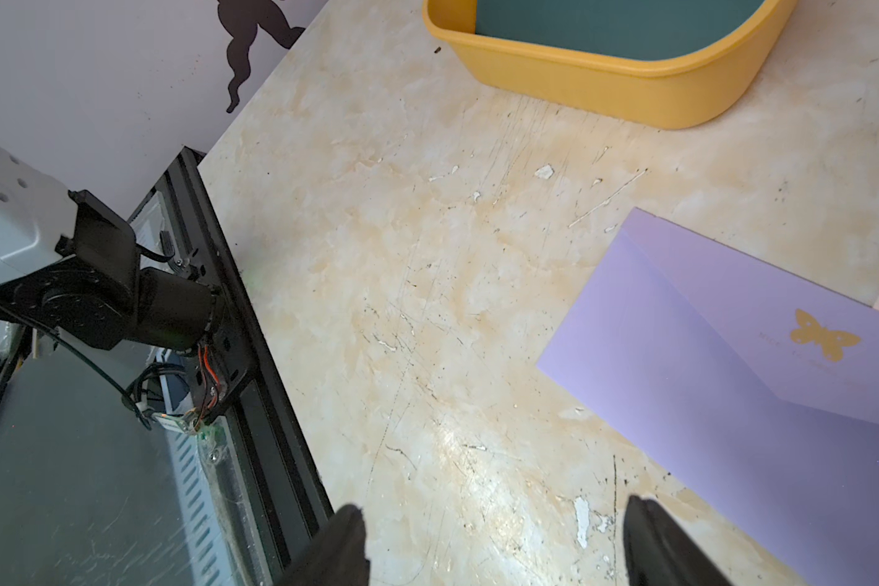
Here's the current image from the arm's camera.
The lilac envelope @ [817, 432] sideways from the fingers: how far?

14.2 cm right

How far must I push the gripper forward so the fingertips line up with the lilac envelope @ [817, 432]?

7.7 cm

